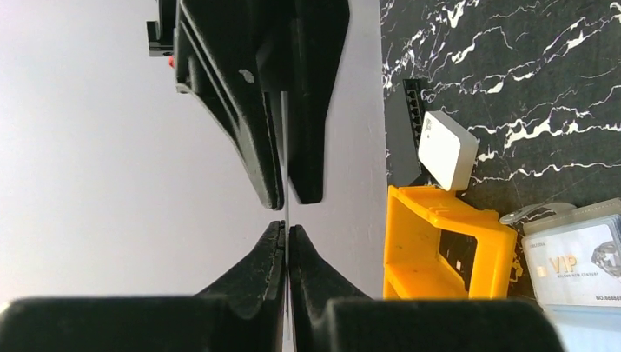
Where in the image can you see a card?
(287, 217)

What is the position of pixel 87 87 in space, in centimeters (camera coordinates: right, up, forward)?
(-41.8, 16.6, 68.3)

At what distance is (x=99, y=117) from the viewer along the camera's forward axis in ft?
2.251

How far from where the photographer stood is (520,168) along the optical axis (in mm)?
364

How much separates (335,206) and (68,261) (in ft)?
1.719

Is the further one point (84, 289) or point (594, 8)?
point (84, 289)

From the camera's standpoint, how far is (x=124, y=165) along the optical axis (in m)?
0.693

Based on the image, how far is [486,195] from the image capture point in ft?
1.373

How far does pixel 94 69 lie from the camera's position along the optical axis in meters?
0.684

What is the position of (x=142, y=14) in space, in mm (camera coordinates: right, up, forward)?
(-315, 304, 693)

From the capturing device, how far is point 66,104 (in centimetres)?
67.9

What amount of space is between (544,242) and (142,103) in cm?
66.4

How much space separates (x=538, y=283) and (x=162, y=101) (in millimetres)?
648

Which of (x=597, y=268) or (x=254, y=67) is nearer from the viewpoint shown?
(x=254, y=67)

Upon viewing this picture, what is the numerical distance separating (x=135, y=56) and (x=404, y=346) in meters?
0.779

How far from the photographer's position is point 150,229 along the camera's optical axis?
0.701 m

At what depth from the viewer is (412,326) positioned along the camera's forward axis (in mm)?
32

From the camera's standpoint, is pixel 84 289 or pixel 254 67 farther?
pixel 84 289
